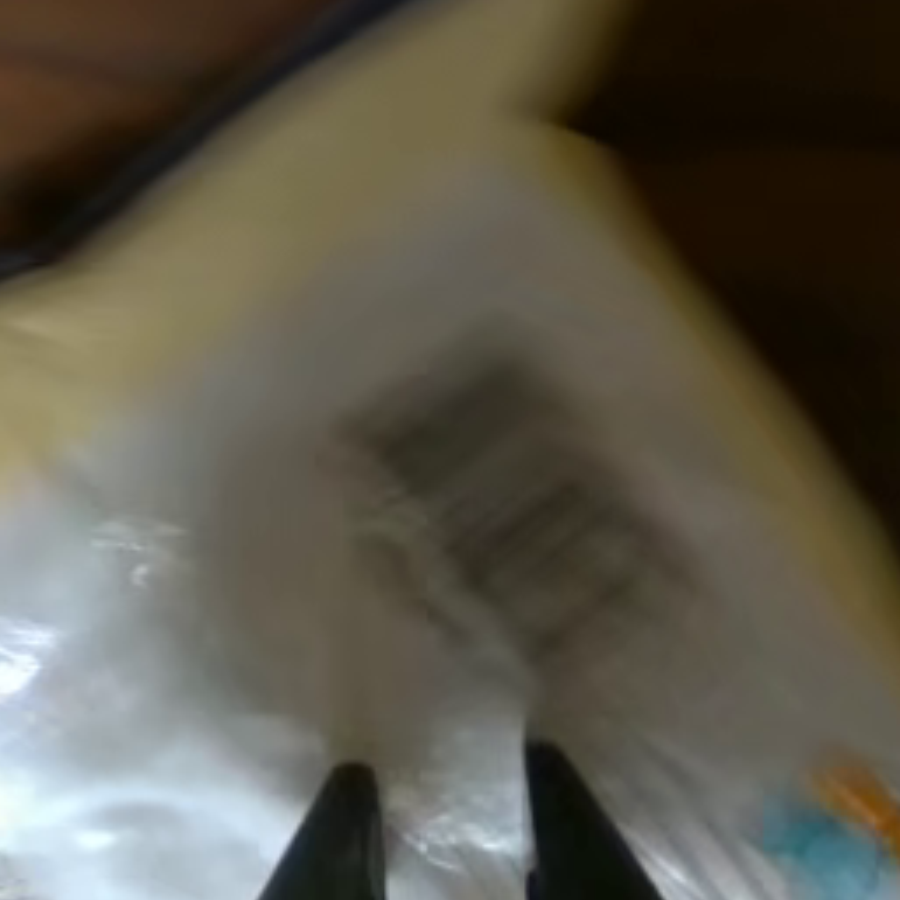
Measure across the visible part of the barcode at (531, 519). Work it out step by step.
True size ≈ 3.1 cm
Endpoints: (427, 376), (608, 625)
Size in pixels = √((608 − 427)² + (625 − 376)²) = 308 px
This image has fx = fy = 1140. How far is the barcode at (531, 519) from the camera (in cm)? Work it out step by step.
Depth = focal length × true size / size in pixels = 1140 × 3.1 / 308 = 11.5 cm
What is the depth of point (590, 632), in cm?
11.4
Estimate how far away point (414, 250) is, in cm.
10.6
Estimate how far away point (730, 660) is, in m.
0.11
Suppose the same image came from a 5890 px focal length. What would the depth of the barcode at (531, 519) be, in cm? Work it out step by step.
Depth = focal length × true size / size in pixels = 5890 × 3.1 / 308 = 59.3 cm
